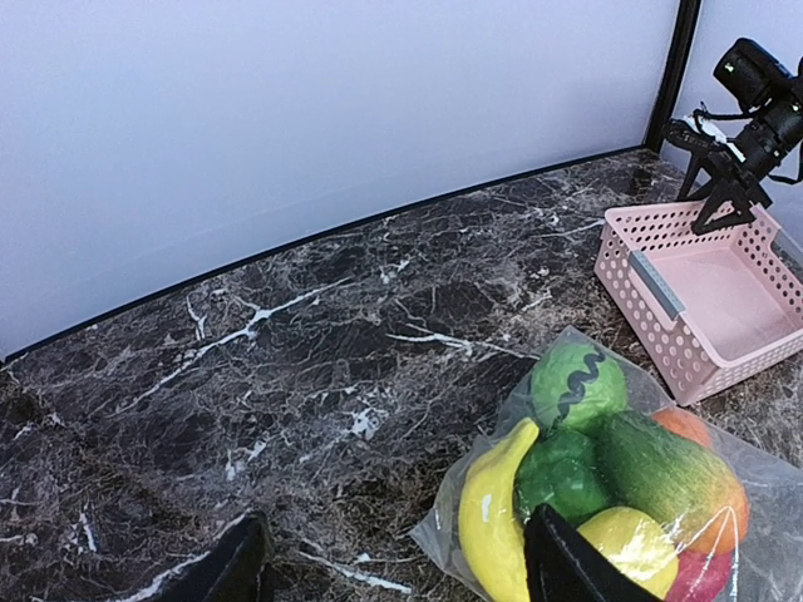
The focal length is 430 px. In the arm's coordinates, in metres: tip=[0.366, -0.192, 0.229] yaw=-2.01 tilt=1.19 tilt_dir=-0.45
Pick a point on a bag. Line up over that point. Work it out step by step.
Bag: at (693, 511)
Where the gripper would land: (399, 601)
Offset right in the picture ≈ 0.167 m
Offset up in the picture ≈ 0.016 m
Picture right, in the arm's axes = (cos(yaw), sin(yaw)) = (cos(-2.01), sin(-2.01)) = (-0.425, -0.905)
Picture up, in the arm's axes = (-sin(yaw), cos(yaw)) = (0.905, -0.425)
Move = offset right * picture right + offset up * picture up = 0.167 * (-0.425, -0.905) + 0.016 * (0.905, -0.425) = (-0.056, -0.158) m
Target = tip + move = (0.366, -0.192) + (-0.056, -0.158) = (0.310, -0.350) m
Length of the move = sqrt((-0.056)^2 + (-0.158)^2) = 0.168 m
Lined up to begin with (within 0.02 m)? 0.168 >= 0.02, so no
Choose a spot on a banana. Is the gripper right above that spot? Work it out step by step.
Banana: at (489, 529)
Where the gripper would land: (399, 601)
Offset right in the picture ≈ 0.051 m
Offset up in the picture ≈ 0.032 m
Picture right, in the arm's axes = (cos(yaw), sin(yaw)) = (cos(-2.01), sin(-2.01)) = (-0.425, -0.905)
Picture up, in the arm's axes = (-sin(yaw), cos(yaw)) = (0.905, -0.425)
Move = offset right * picture right + offset up * picture up = 0.051 * (-0.425, -0.905) + 0.032 * (0.905, -0.425) = (0.007, -0.060) m
Target = tip + move = (0.366, -0.192) + (0.007, -0.060) = (0.373, -0.252) m
Length of the move = sqrt(0.007^2 + (-0.060)^2) = 0.060 m
Lined up (within 0.02 m)? 0.060 >= 0.02, so no
